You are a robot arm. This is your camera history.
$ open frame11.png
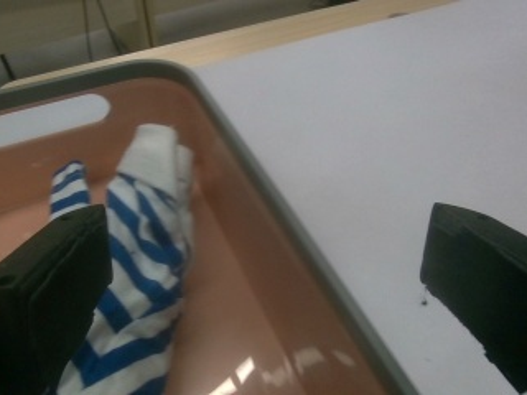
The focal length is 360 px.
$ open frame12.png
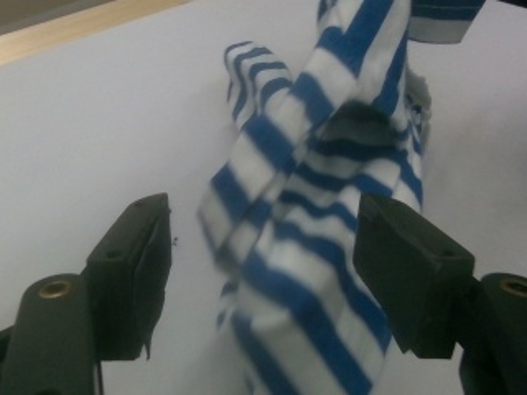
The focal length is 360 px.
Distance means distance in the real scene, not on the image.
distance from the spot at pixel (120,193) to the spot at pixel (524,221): 238 mm
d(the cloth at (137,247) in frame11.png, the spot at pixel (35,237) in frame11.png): 95 mm
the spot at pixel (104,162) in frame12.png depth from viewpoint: 221 mm
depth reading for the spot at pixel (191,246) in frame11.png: 201 mm
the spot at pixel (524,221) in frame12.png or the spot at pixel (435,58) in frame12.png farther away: The spot at pixel (435,58) in frame12.png
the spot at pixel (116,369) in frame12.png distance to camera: 145 mm
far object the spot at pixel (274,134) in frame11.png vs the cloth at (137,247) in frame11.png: The spot at pixel (274,134) in frame11.png
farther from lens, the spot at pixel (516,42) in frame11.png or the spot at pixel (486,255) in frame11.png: The spot at pixel (516,42) in frame11.png
